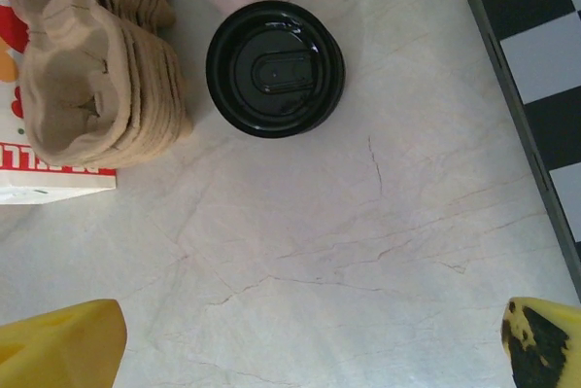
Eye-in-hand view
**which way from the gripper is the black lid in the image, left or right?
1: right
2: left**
2

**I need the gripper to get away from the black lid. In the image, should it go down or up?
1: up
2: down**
2

